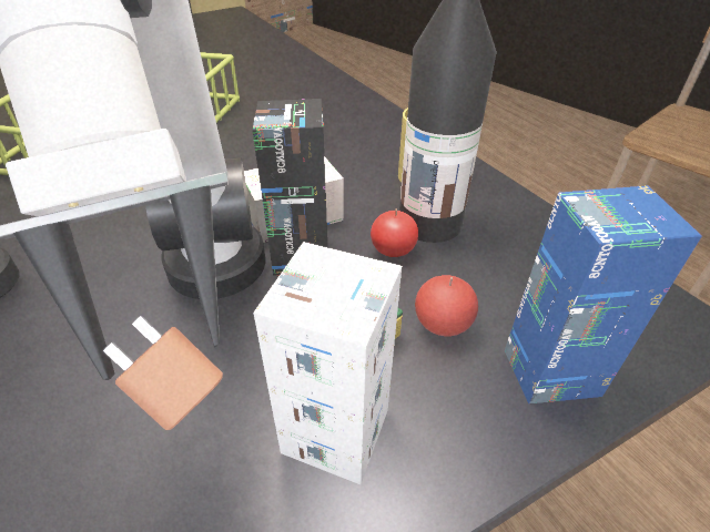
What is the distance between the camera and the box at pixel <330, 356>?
31 cm
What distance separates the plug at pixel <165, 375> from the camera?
28 cm
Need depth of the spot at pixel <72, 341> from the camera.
52 cm
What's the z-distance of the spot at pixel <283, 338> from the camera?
31 cm
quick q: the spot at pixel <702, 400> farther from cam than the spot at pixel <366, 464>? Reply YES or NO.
YES
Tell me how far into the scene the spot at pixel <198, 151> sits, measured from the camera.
44 cm
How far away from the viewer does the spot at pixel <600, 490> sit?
125 cm
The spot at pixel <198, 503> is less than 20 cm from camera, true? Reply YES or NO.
NO
